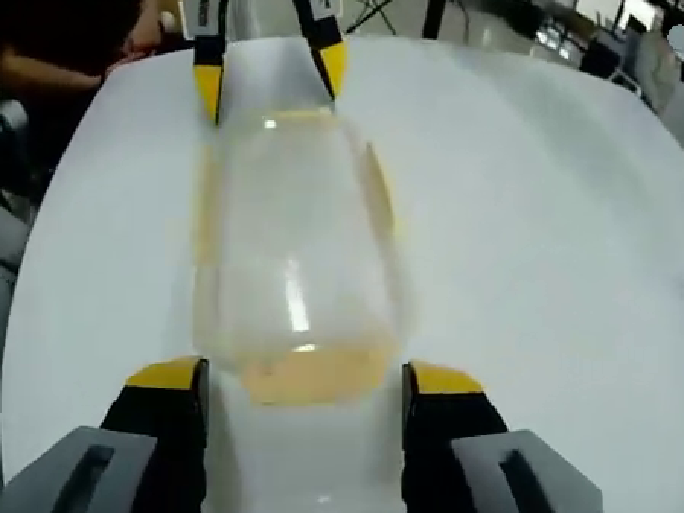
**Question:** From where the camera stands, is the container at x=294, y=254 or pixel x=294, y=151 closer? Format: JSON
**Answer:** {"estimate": "container at x=294, y=254"}

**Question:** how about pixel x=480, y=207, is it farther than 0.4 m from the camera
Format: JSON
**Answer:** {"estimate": false}

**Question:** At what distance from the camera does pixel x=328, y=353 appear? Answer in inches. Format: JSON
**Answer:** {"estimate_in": 6}

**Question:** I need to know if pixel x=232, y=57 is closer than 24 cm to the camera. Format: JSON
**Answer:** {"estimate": false}

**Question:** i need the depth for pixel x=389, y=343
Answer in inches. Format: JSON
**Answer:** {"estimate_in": 6}

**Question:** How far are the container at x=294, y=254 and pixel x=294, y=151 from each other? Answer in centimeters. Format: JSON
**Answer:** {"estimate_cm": 9}

